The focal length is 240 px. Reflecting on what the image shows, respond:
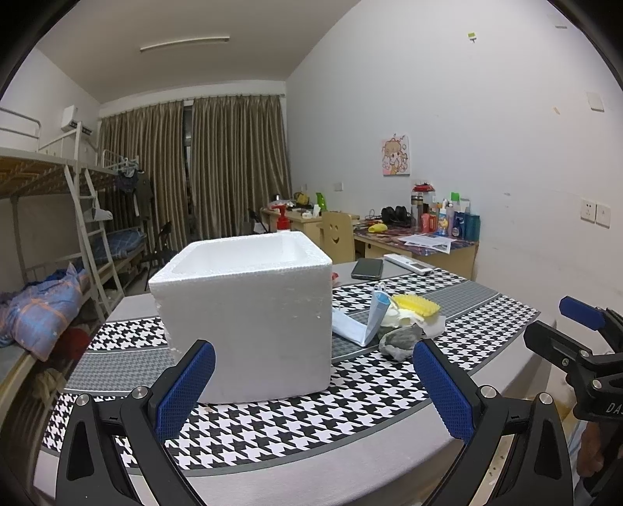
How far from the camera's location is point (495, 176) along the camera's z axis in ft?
2.897

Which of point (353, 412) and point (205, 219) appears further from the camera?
point (205, 219)

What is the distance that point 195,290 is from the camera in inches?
7.45

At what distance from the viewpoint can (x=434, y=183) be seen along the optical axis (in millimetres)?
1285

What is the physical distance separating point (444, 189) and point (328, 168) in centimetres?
156.0

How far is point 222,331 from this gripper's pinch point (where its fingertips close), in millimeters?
112

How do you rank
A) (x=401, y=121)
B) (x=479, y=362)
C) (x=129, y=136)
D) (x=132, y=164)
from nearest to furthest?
(x=479, y=362), (x=401, y=121), (x=132, y=164), (x=129, y=136)

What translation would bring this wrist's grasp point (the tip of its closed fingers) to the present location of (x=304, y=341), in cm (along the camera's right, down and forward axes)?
(-0.9, 3.3, 9.3)

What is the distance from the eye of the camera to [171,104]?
8.405 feet

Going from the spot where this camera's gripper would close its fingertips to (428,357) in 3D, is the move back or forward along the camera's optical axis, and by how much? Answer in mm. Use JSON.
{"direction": "back", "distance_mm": 40}

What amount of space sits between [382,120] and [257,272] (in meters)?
1.878

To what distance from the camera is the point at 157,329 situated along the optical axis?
372 millimetres

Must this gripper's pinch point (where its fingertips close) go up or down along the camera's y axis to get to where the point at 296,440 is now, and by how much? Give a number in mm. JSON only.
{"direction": "down", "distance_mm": 127}

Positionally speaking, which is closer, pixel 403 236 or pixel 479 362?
pixel 479 362

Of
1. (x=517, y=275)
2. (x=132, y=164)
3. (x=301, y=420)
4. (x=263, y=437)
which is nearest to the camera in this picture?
(x=263, y=437)

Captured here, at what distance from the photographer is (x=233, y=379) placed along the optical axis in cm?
21.9

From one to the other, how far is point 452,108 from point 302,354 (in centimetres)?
150.8

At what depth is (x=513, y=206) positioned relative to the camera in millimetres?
832

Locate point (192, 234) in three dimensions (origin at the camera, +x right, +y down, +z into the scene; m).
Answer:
(-1.918, -0.587, 3.451)

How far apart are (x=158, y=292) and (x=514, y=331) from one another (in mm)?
528

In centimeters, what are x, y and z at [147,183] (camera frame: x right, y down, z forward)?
(-241.1, -128.2, 269.9)

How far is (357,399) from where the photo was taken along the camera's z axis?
0.776ft

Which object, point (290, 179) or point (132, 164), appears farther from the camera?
point (290, 179)

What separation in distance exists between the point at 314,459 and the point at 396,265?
60.6cm

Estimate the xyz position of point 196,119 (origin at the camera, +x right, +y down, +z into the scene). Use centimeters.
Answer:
(-179.6, -232.9, 281.9)

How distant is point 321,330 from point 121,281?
3.092m

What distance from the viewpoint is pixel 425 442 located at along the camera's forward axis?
169mm
